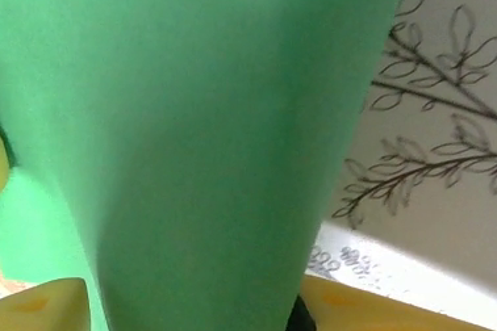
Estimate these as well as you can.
TCP move to the paper near (174, 51) (L/R, U/D, F/B) (inches): left 0 / up 2 / forward 0
